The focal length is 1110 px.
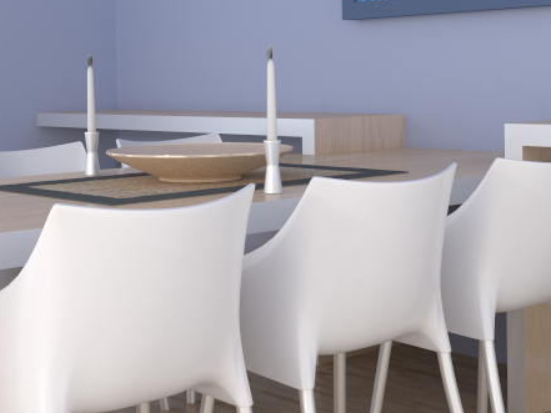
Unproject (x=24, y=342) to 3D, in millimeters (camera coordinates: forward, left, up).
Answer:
(1877, 425, -230)

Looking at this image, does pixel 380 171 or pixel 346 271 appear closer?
pixel 346 271

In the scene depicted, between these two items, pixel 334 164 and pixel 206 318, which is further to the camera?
pixel 334 164

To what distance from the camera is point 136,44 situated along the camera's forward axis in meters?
5.23

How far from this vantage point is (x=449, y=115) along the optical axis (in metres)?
3.92

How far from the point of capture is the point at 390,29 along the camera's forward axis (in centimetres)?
407

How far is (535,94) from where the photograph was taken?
12.0 ft

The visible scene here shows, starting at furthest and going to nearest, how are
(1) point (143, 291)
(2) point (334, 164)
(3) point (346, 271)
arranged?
(2) point (334, 164) → (3) point (346, 271) → (1) point (143, 291)

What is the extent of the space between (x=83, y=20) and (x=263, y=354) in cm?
324

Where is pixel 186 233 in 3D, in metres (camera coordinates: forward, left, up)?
(1.90, 0.15, -0.05)

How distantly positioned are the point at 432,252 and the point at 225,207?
0.63m

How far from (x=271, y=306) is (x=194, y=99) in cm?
276

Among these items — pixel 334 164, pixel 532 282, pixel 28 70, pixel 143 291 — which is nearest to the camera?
pixel 143 291

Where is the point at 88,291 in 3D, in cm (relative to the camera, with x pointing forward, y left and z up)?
(184, 31, -14)

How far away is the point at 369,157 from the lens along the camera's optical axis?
3607 millimetres

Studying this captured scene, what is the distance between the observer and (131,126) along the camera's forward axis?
14.9 feet

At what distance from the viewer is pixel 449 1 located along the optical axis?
3.77 m

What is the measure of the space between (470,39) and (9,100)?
7.27 ft

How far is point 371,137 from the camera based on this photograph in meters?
3.95

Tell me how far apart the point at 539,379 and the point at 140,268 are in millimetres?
1768

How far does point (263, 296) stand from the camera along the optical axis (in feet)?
7.60

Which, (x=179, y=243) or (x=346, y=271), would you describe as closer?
(x=179, y=243)

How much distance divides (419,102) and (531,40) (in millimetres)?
514
